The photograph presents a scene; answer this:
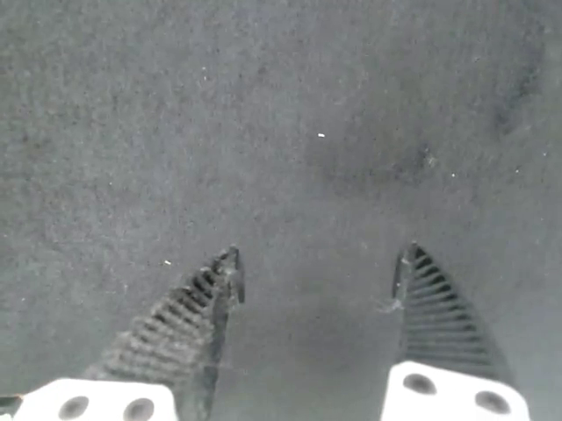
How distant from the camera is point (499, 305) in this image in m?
0.198

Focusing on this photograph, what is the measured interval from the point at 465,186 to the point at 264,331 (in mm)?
114

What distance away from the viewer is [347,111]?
0.531 ft

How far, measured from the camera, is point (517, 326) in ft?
0.668

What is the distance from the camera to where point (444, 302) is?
0.331ft

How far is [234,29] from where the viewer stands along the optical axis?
0.150 m

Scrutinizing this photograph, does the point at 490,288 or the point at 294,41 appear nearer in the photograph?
the point at 294,41

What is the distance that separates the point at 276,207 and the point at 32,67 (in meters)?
0.106

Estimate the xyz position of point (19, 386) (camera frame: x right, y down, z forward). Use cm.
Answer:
(-12.8, 8.3, 18.6)

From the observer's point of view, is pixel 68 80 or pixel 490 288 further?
pixel 490 288

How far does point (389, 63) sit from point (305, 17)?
1.48 inches

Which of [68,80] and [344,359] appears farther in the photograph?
[344,359]

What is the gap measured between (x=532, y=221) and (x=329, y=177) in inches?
3.90

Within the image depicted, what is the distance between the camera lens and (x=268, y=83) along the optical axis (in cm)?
15.6

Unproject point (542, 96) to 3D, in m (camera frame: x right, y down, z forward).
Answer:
(0.107, -0.048, 0.168)

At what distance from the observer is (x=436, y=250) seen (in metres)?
0.185

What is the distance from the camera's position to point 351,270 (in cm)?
18.4

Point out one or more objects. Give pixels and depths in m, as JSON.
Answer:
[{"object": "cloth", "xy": [263, 105], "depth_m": 0.158}]
